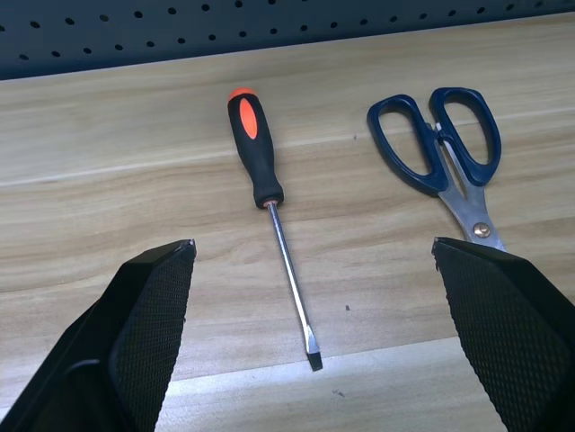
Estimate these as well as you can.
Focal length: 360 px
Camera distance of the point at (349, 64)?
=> Roughly 0.305 metres from the viewpoint.
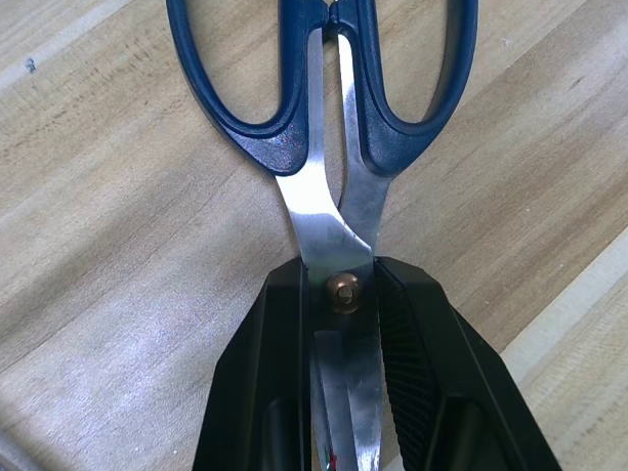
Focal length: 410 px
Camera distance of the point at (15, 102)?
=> Roughly 0.102 metres from the viewpoint.
